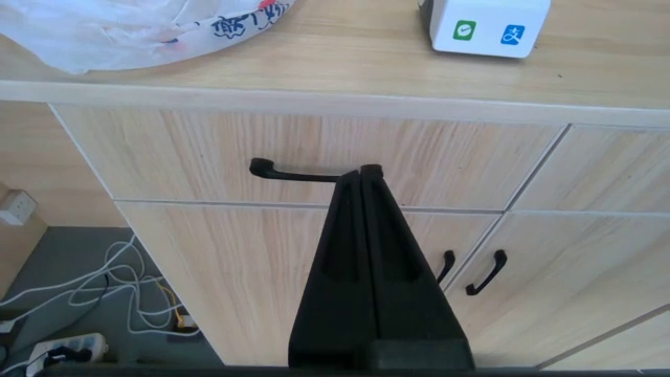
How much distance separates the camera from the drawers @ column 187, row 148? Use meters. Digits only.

0.274

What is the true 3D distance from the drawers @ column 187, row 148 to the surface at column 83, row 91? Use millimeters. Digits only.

78

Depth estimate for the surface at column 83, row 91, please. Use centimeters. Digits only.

24.7

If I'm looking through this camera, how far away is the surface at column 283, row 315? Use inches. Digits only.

22.6

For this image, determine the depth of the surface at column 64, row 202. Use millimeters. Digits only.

1109

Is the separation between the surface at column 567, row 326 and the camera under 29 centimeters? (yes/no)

No

